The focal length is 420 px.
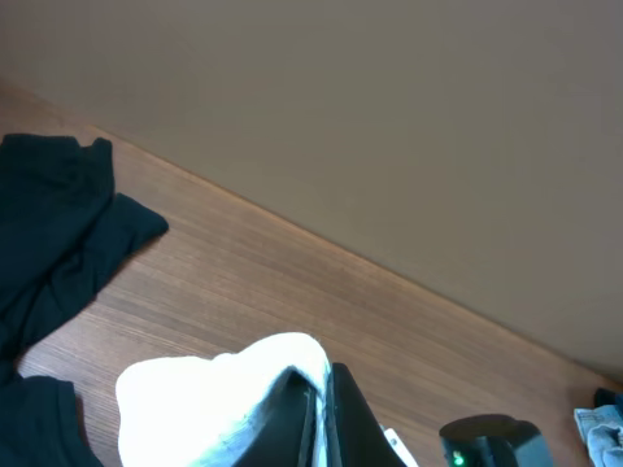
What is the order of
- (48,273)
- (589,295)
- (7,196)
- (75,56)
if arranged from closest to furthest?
(48,273)
(7,196)
(75,56)
(589,295)

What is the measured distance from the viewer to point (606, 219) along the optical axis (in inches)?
20.94

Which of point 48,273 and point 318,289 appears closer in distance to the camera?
point 48,273

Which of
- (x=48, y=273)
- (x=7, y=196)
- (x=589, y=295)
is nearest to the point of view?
(x=48, y=273)

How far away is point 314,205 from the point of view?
2.143 feet

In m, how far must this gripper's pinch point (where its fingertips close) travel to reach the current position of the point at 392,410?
0.507

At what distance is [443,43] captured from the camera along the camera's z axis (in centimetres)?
44.0

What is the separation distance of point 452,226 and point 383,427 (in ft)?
0.960

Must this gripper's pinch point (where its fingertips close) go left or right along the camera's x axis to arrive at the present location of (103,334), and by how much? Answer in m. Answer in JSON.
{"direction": "left", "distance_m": 0.235}

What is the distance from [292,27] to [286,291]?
34.0 cm

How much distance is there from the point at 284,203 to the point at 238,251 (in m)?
0.109

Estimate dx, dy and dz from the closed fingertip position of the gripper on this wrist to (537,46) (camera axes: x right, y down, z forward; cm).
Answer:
(22.8, -22.4, 32.2)

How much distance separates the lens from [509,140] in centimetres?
49.6

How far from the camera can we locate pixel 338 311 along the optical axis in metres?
0.615

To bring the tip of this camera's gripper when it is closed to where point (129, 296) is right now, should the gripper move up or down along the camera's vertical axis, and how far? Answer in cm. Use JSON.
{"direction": "down", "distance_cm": 4.2}

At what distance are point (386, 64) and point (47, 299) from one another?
455mm

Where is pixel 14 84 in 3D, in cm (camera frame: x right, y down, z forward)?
(-44.8, -22.5, 64.7)

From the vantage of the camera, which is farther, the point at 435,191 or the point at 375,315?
the point at 375,315

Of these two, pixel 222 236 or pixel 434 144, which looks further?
pixel 222 236

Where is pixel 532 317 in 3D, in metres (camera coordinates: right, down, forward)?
(0.377, 0.142, 0.701)

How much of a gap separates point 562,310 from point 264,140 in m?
0.545

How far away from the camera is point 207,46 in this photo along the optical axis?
20.37 inches

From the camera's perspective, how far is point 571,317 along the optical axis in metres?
0.675

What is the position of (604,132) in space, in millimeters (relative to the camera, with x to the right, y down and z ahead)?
(328, -113, 457)

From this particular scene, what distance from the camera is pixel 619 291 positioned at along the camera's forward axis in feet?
1.997

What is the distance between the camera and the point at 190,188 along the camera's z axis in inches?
25.85

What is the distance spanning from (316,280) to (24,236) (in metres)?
0.374
